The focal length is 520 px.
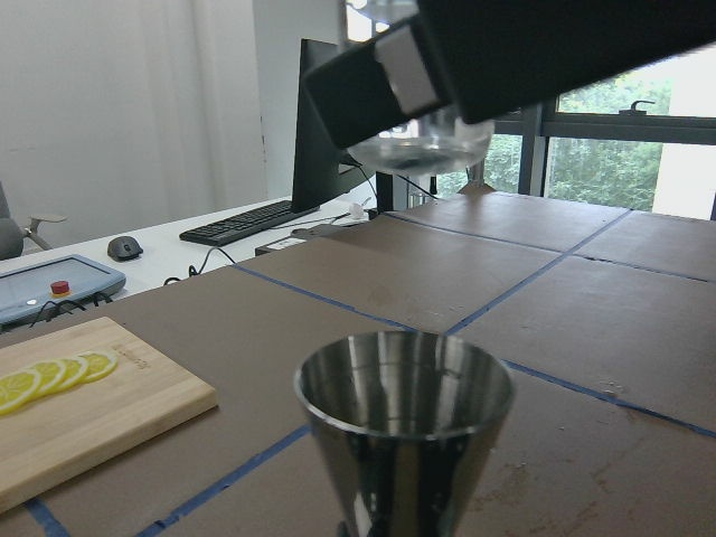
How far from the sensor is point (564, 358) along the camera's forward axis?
55.6cm

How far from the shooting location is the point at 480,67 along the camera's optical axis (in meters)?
0.092

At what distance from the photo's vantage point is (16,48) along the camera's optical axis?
215.8 cm

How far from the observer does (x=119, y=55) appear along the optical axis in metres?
2.484

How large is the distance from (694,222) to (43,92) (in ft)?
8.173

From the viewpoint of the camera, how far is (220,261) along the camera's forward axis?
1185 millimetres

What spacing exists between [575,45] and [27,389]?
51.8 cm

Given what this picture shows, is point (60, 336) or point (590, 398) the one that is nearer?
point (590, 398)

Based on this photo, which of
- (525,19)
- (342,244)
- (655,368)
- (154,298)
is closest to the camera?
(525,19)

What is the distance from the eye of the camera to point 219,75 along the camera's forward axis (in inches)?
94.93

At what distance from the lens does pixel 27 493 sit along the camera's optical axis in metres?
0.369

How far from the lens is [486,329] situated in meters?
0.620

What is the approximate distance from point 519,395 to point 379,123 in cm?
41.7

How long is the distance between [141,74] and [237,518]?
270.0 centimetres

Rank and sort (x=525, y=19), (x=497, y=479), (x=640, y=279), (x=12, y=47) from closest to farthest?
(x=525, y=19), (x=497, y=479), (x=640, y=279), (x=12, y=47)

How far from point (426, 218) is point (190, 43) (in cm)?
188.8

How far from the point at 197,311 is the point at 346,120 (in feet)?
1.911

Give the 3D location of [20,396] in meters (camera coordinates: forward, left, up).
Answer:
(0.451, 0.294, -0.109)

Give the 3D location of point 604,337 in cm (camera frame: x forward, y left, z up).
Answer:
(59.8, -28.3, -7.6)

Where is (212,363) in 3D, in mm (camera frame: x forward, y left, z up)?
(553, 156, -97)

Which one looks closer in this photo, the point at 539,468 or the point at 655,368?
the point at 539,468

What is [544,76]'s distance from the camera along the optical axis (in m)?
0.088

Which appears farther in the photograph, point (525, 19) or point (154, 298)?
point (154, 298)
